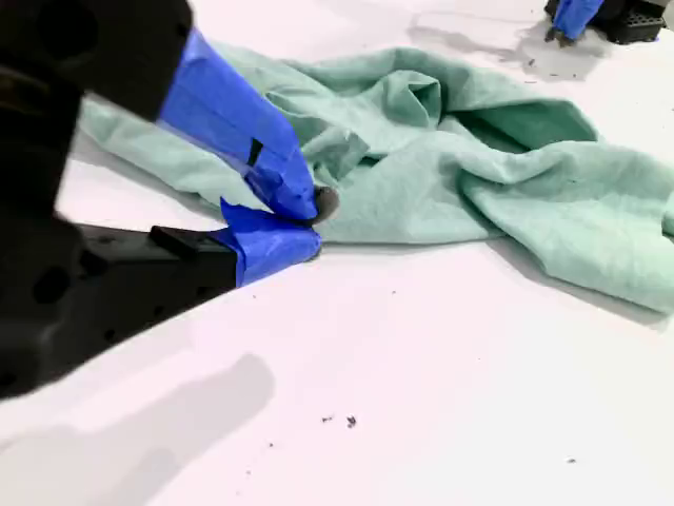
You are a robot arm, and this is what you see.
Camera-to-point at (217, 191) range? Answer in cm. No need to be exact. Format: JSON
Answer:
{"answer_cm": 19}
